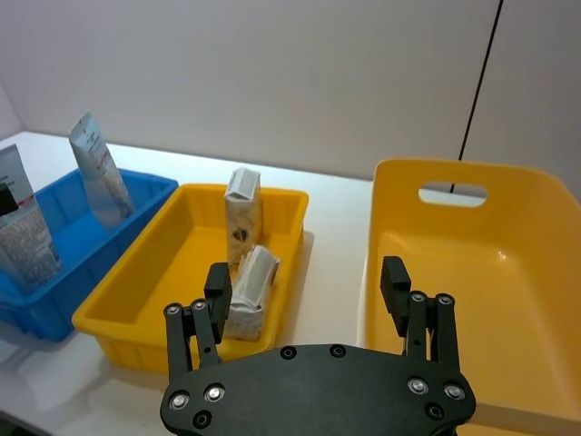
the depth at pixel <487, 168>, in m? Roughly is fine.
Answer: Approximately 0.42 m.
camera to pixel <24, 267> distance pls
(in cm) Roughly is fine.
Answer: It's about 36 cm away.
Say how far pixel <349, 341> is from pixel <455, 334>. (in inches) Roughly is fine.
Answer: Roughly 10 in in a straight line.
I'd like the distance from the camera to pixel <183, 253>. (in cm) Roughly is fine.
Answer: Pixel <183, 253> sits about 47 cm away.
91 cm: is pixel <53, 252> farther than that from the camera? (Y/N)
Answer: N.
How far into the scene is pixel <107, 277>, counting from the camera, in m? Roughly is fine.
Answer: It's about 0.34 m away.
